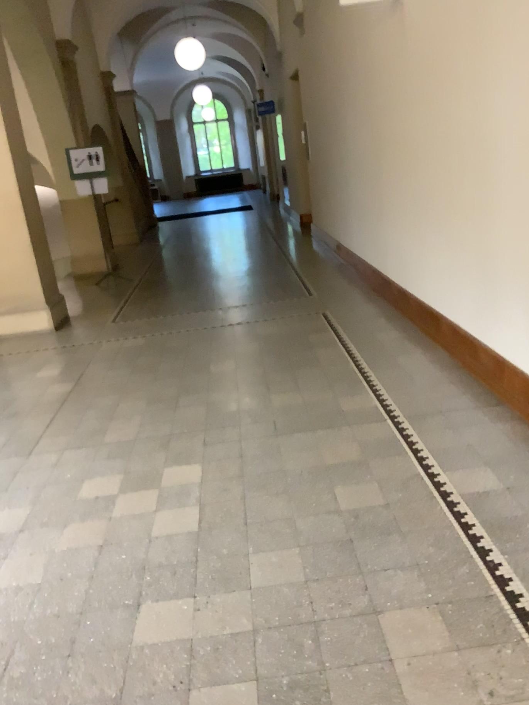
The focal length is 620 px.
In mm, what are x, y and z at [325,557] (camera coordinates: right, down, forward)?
(228, 758, 2326)

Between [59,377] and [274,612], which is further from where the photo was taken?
[59,377]

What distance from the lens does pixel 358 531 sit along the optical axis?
2457 mm

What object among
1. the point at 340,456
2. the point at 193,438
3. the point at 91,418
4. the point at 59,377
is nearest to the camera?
the point at 340,456

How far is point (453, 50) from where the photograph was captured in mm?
3500

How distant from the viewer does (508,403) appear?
327 cm

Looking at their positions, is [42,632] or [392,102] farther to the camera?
[392,102]

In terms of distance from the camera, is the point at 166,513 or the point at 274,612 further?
the point at 166,513

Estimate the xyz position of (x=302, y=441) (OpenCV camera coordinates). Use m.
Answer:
(0.20, 0.46, 3.25)

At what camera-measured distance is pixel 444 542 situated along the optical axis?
2.33 metres

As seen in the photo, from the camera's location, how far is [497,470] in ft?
8.97

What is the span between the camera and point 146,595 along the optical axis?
2249mm

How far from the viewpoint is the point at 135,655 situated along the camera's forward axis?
198cm

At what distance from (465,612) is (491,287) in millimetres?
1963

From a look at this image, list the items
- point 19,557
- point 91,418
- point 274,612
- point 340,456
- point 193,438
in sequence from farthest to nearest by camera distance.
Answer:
point 91,418, point 193,438, point 340,456, point 19,557, point 274,612

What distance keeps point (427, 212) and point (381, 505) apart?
96.5 inches

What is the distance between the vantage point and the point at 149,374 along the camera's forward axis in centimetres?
454

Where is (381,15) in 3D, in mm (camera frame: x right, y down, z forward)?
(909, -2625, 4801)

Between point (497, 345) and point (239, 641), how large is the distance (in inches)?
85.9

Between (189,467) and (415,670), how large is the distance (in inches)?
62.5

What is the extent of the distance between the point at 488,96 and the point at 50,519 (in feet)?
9.68

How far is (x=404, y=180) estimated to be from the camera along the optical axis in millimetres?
4770

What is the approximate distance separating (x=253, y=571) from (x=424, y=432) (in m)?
1.27
